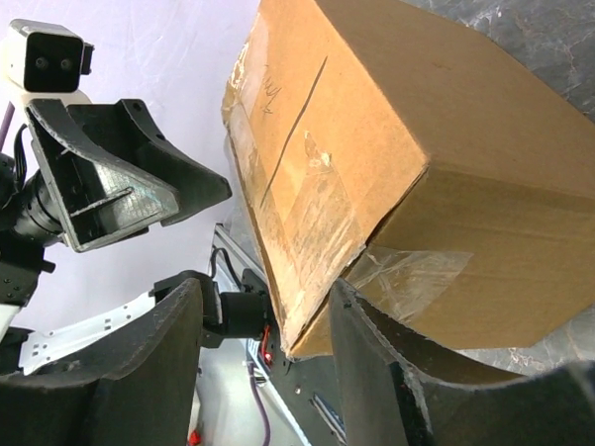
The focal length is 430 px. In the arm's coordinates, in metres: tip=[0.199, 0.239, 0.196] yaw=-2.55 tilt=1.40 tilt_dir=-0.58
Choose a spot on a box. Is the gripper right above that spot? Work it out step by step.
Box: pixel (440, 188)
Where the gripper would land: (439, 297)
Offset right in the image ≈ 0.047 m
Offset up in the image ≈ 0.026 m
Image right, in the arm's axes = (cos(yaw), sin(yaw)) = (cos(-2.55), sin(-2.55)) = (-0.830, -0.558)
Image up, in the arm's axes = (-sin(yaw), cos(yaw)) = (0.558, -0.830)
Move = offset right * image right + offset up * image up = 0.047 * (-0.830, -0.558) + 0.026 * (0.558, -0.830) = (-0.025, -0.048) m
Target = tip + move = (0.199, 0.239) + (-0.025, -0.048) = (0.174, 0.191) m
Distance to move = sqrt((-0.025)^2 + (-0.048)^2) = 0.054 m
Lined up (within 0.02 m)? 0.054 >= 0.02, so no
